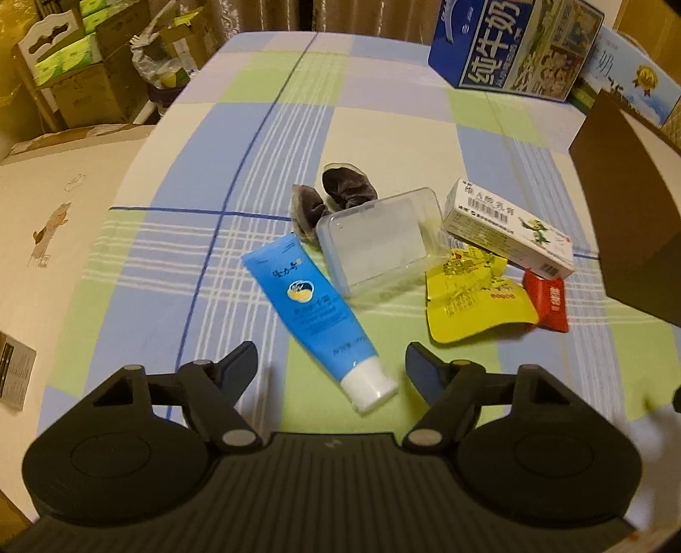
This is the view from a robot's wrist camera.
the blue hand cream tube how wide 3.9 cm
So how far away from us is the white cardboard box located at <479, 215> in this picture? 22.3 cm
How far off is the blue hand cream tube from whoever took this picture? 20.4 cm
